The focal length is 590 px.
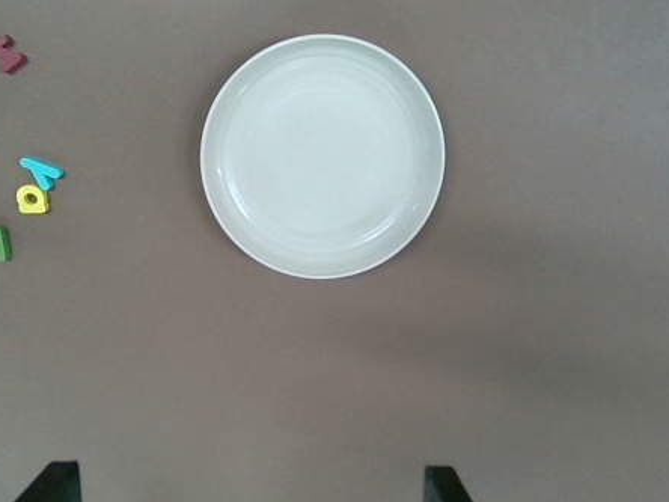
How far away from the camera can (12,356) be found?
21.67 inches

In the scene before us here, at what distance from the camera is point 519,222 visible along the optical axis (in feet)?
1.72

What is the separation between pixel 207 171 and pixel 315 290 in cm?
14.7

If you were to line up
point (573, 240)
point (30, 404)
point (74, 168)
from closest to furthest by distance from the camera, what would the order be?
1. point (74, 168)
2. point (573, 240)
3. point (30, 404)

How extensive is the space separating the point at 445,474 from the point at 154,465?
20.99 inches

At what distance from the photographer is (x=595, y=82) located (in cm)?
48.9

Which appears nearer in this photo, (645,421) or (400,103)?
(400,103)

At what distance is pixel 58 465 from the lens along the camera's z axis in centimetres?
14.1

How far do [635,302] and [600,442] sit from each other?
154mm

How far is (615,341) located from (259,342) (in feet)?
1.10

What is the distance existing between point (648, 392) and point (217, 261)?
436 millimetres

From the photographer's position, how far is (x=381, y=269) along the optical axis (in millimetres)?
533

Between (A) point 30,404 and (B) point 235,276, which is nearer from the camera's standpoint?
(B) point 235,276

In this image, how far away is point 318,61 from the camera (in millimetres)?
464

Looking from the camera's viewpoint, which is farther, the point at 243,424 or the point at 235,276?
the point at 243,424

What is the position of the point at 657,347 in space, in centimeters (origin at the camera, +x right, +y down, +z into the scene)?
(30.5, 9.2, 56.7)

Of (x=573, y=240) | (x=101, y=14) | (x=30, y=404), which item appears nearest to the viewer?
(x=101, y=14)

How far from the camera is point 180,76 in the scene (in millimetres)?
474

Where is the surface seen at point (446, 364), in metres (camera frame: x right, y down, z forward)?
(0.107, 0.109, 0.566)

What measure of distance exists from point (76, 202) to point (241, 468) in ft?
1.03

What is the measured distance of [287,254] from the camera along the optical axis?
20.21 inches

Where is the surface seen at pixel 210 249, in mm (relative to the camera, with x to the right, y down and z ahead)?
(-113, -1, 522)

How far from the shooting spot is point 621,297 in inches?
21.66
